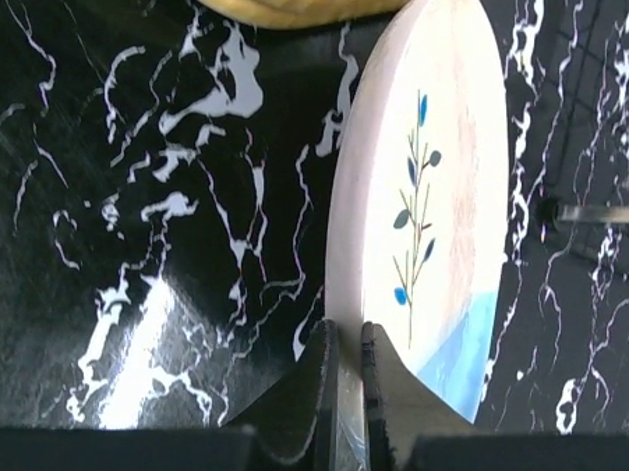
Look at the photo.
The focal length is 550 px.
<question>What's the depth of point (197, 294) in this frame in inches?</question>
<answer>Roughly 9.7 in.</answer>
<question>Say the depth of point (230, 48). I need it in inches.</question>
<answer>Around 9.7 in.</answer>
<question>Identify whichever of point (430, 225) and point (209, 148) lies farther from the camera.</question>
<answer>Point (209, 148) is farther.</answer>
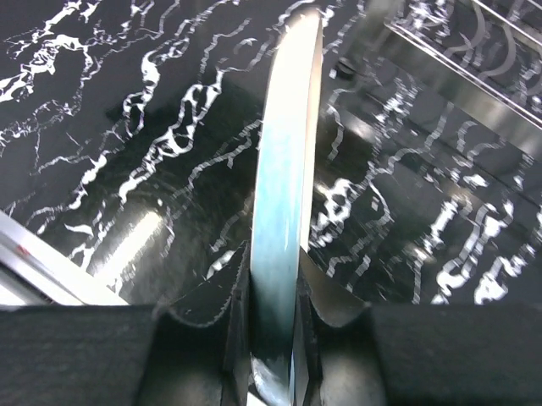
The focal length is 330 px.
<question>What's the depth of point (367, 95) in this frame in inches?</question>
<answer>Roughly 13.4 in.</answer>
<question>Say the depth of point (295, 261). I need it in inches.</question>
<answer>Around 4.3 in.</answer>
<question>Identify whichever of point (255, 315) and point (20, 68) lies farther from the camera.</question>
<answer>Point (20, 68) is farther.</answer>
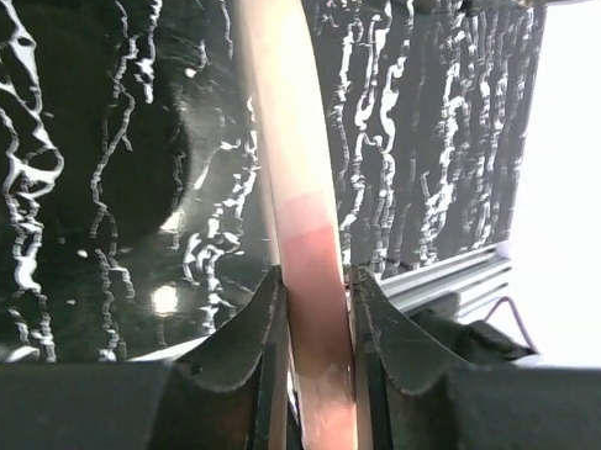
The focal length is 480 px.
<question>What's the depth of point (553, 101) in this frame in inches?</question>
<answer>Roughly 29.2 in.</answer>
<question>Say the depth of point (232, 289). I need it in inches.</question>
<answer>Around 15.4 in.</answer>
<question>Identify whichever of point (248, 351) and point (490, 20) lies farther from the camera.</question>
<answer>Point (490, 20) is farther.</answer>
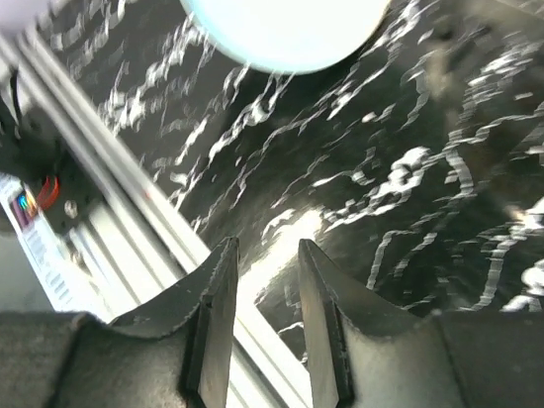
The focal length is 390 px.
<question>What's the depth of point (470, 66) in this frame in inches?</question>
<answer>Roughly 13.4 in.</answer>
<question>Say the depth of point (542, 239). I need it in inches.</question>
<answer>Around 11.4 in.</answer>
<question>Identify whichever of point (171, 210) and point (55, 19) lies farther from the camera.</question>
<answer>Point (55, 19) is farther.</answer>
